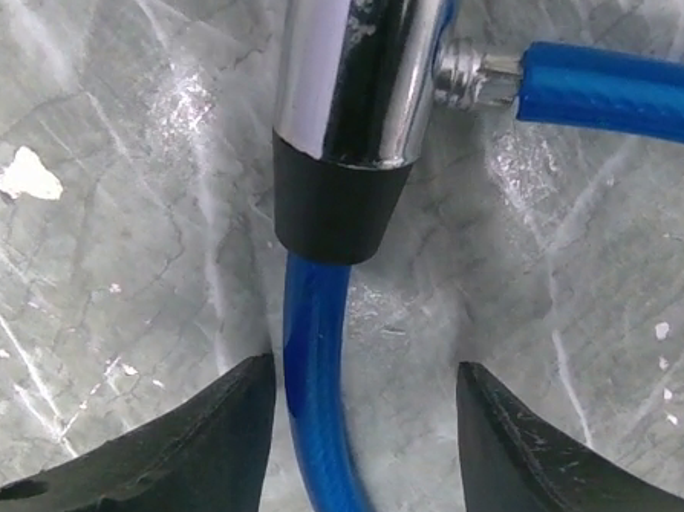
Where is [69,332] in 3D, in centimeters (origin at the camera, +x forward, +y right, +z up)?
(15.0, -6.0, -1.7)

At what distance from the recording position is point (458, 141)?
0.12 meters

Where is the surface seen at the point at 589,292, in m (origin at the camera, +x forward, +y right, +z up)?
(0.140, 0.054, -0.008)

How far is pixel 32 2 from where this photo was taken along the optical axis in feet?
0.38

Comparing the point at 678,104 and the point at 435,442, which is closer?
the point at 678,104

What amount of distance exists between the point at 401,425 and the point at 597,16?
10.1 centimetres

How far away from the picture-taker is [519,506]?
0.245 ft

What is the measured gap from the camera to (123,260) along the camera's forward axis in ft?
0.46

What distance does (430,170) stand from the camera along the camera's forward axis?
12.7 centimetres

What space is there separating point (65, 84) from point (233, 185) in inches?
1.32

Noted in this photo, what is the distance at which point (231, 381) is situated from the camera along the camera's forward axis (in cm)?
12.4

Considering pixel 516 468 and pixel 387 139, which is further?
pixel 387 139

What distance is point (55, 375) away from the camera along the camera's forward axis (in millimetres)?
156

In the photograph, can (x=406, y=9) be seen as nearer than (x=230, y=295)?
Yes

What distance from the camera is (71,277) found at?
0.14 meters

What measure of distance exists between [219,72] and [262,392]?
0.06m

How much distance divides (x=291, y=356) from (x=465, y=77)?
0.227 feet
